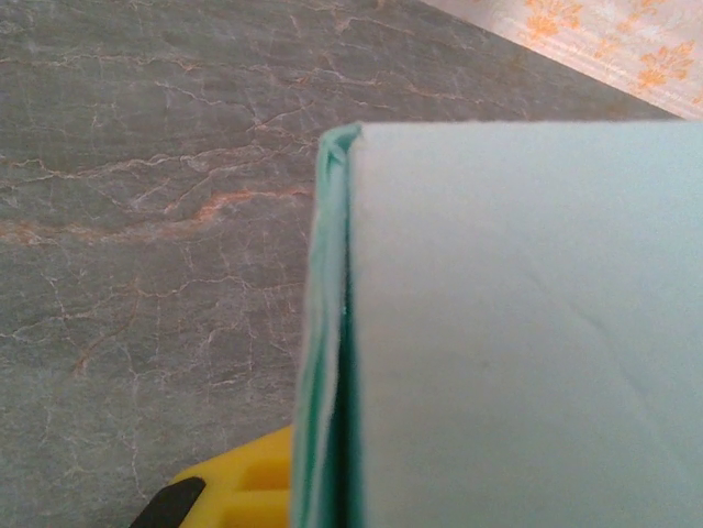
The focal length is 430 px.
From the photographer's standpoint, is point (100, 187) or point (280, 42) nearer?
point (100, 187)

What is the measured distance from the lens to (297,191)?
0.230 meters

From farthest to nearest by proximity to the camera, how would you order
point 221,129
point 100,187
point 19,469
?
point 221,129, point 100,187, point 19,469

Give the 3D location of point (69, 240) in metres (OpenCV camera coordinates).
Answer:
(-0.113, -0.010, 0.175)

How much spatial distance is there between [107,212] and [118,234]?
0.039 ft

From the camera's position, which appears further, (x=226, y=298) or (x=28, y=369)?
(x=226, y=298)

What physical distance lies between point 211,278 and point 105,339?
47 millimetres

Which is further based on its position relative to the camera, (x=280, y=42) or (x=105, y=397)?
(x=280, y=42)

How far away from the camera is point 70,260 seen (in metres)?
0.171

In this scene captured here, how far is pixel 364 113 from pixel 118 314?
0.191m

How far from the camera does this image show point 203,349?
174mm

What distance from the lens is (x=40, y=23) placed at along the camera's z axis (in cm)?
22.0

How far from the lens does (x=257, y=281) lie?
0.197 metres

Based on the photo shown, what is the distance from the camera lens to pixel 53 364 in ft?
0.500

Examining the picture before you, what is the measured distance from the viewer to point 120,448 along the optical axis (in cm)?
14.8

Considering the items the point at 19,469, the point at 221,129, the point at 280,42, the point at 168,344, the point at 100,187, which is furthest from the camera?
the point at 280,42

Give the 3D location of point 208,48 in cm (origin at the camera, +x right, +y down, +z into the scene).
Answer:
(-8.3, -12.9, 25.7)

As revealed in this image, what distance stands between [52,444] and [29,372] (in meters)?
0.027

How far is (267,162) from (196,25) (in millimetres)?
108

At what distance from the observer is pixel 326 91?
27.7cm

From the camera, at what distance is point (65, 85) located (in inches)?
8.21

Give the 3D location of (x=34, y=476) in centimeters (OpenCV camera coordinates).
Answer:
(-9.9, 6.7, 13.6)

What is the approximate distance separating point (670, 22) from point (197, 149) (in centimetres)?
45.2
